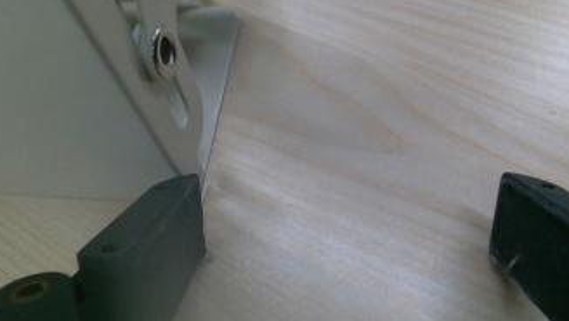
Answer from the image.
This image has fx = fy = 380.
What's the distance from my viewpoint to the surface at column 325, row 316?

~9.3 cm

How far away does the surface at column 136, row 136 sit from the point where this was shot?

~8.2 cm

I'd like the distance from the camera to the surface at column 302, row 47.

~14.0 cm

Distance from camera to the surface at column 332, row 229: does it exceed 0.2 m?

No

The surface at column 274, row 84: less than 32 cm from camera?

Yes

